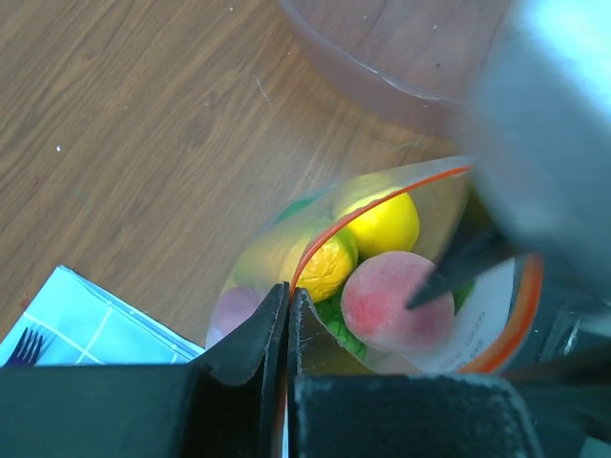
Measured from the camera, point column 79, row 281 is 14.9in away.
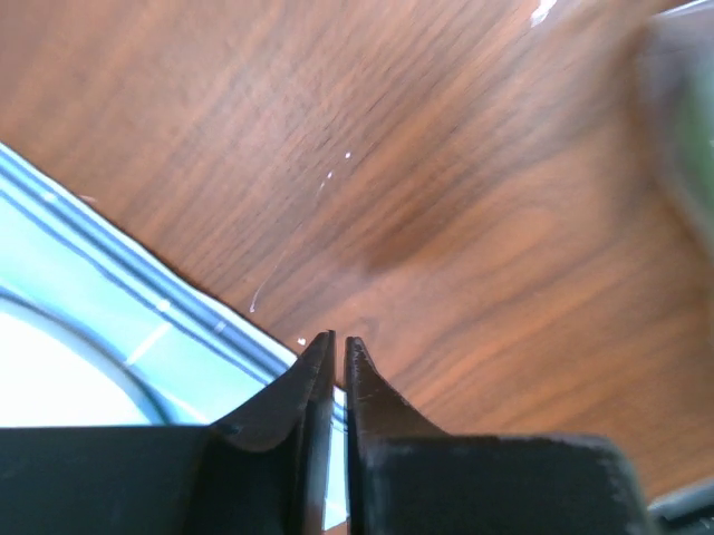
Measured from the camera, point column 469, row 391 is 7.8in away.
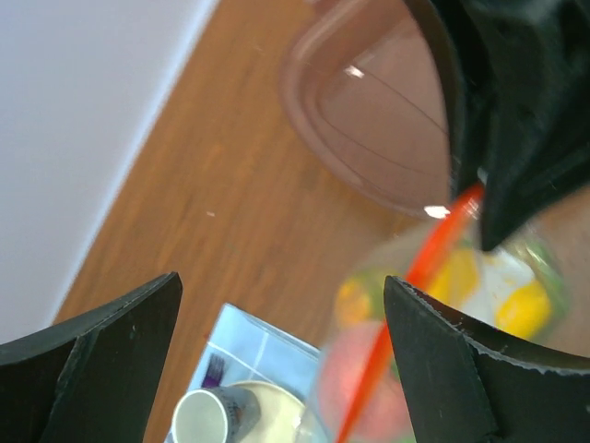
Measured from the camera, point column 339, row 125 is 19.6in away.
